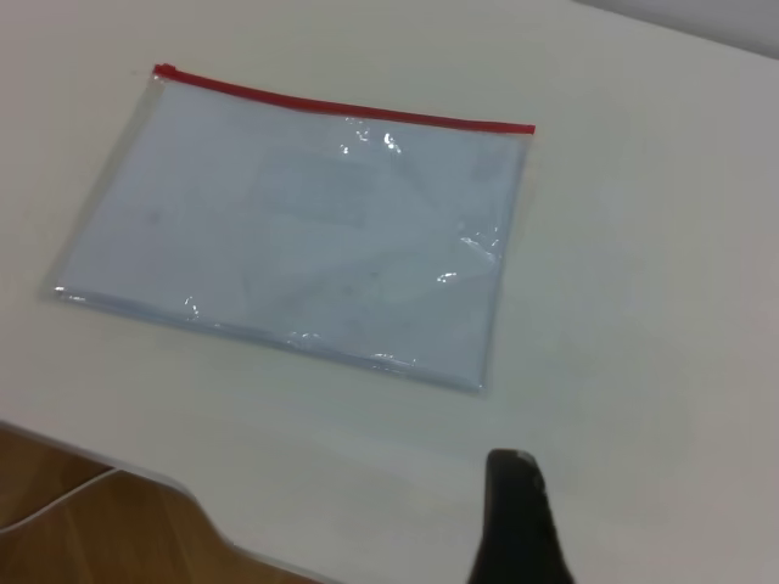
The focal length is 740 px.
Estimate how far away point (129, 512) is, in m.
0.576
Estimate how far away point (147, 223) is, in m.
0.551
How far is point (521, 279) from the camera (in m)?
0.548
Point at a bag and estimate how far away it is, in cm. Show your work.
Location: (306, 232)
Endpoints: (100, 178), (503, 259)
Apparent span = sqrt((503 - 100)**2 + (259 - 178)**2) = 411 px
Actual span ~ 31.3 cm
Depth = focal length * actual span / apparent span = 740 * 31.3 / 411 = 56.4 cm
